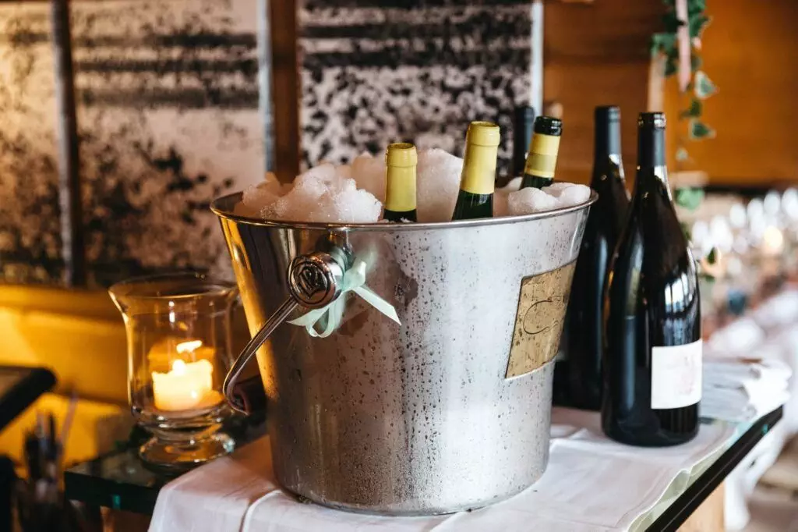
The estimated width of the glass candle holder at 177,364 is 9.9 cm.
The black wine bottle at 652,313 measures 8.6 cm across.
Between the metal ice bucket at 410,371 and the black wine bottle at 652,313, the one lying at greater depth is the black wine bottle.
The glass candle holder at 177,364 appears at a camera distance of 123.5 cm.
